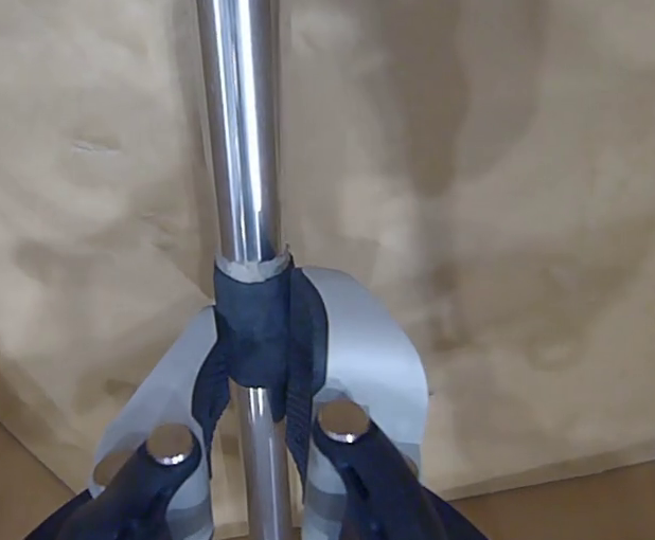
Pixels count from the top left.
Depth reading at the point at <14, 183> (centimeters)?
13.6 cm
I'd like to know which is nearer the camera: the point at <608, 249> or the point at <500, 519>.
the point at <608, 249>
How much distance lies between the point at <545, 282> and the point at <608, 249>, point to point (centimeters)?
2.1 cm
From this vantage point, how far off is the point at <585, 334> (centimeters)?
17.5 cm
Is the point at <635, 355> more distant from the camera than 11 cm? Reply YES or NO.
YES
